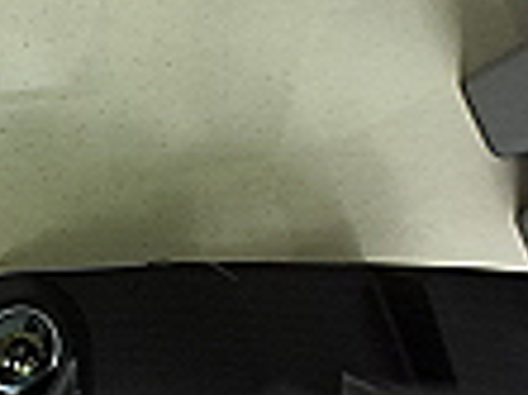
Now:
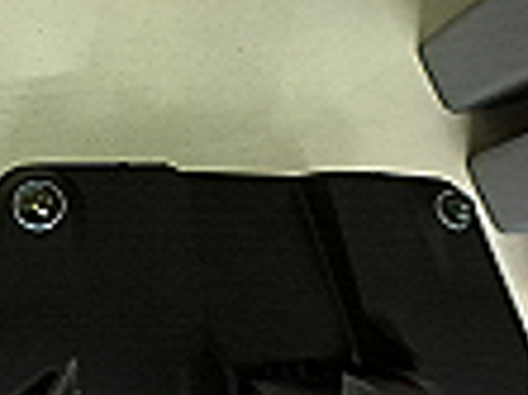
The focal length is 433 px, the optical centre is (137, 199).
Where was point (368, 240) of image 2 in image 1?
[489, 375]
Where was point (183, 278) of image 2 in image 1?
out of view
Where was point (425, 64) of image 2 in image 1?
[468, 99]
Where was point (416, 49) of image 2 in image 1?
[458, 84]
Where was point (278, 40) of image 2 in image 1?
[309, 68]
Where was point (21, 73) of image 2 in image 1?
out of view
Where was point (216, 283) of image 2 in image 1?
out of view
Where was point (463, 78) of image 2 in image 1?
[517, 122]
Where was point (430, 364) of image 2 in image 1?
out of view
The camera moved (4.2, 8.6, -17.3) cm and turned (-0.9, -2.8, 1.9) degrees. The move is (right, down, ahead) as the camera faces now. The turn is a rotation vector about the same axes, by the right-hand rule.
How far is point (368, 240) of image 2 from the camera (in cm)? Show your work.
In image 1: (489, 375)
Lens distortion: small
Without the rotation = (489, 375) rotated by (0.9, 2.8, -1.9) degrees = (529, 362)
Disparity in x = 529 - 368 = 161 px
Pixels from centre = 529 - 137 = 392 px
Depth = (focal length * move right - pixels from centre * move ahead) / disparity = (433 * 4.2 - 392 * (-17.3)) / 161 = (1818.6 - (-6781.6)) / 161 = 8600.2 / 161 = 53.4 cm
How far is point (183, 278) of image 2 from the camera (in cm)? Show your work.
In image 1: out of view, so can't triangulate
Depth: about 46.5 cm
